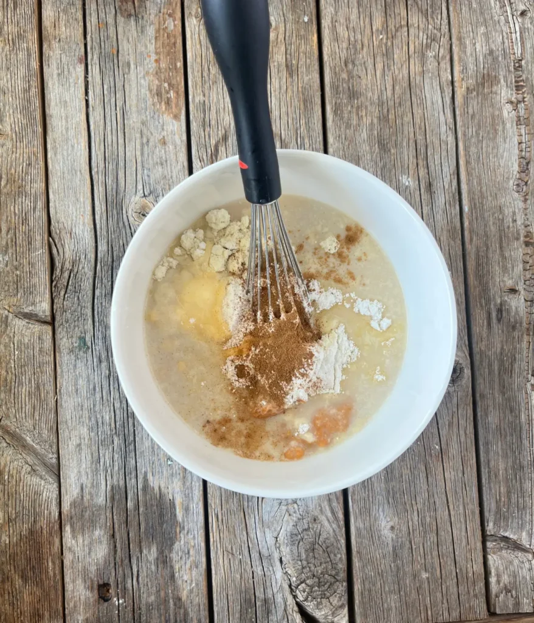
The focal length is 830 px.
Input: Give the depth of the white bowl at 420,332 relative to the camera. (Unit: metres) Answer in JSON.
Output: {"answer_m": 0.626}
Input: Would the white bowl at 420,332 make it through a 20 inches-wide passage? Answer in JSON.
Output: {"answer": true}
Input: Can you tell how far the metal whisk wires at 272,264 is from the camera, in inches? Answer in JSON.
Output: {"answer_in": 24.8}
